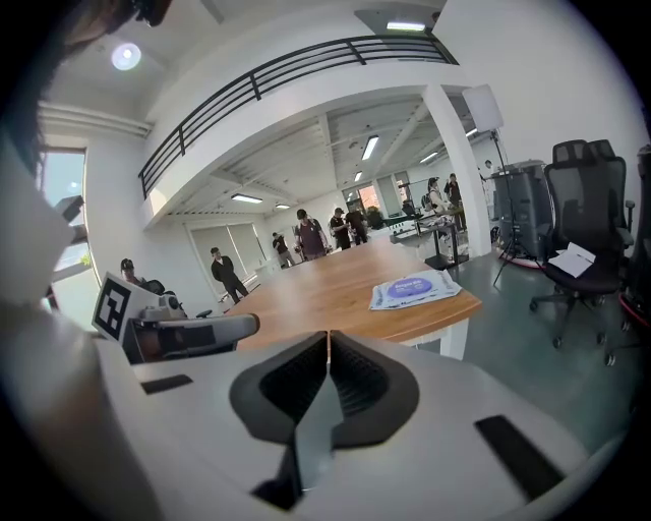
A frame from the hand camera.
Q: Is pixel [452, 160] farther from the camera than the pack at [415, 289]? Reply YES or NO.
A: YES
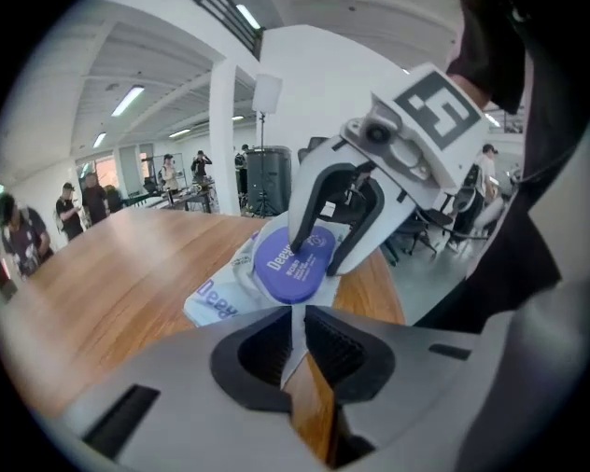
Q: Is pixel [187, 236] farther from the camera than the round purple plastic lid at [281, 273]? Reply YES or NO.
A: YES
